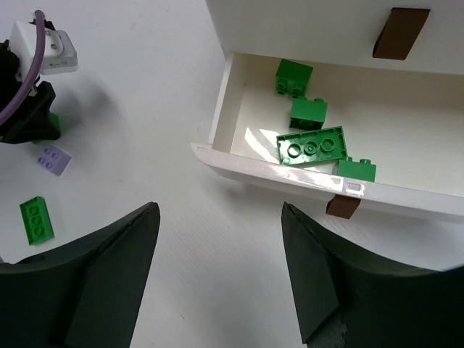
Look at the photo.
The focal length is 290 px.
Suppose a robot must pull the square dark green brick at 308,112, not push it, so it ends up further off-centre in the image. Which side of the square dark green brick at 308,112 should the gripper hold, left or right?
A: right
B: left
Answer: A
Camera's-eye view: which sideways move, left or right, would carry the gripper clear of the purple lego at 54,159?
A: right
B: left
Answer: A
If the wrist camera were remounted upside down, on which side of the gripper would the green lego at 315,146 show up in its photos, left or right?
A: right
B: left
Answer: B
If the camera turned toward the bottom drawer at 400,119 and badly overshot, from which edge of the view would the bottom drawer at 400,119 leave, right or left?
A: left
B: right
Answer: A
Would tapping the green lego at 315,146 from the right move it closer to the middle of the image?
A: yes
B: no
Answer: A
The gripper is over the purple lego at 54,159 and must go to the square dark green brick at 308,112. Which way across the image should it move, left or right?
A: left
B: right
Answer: B
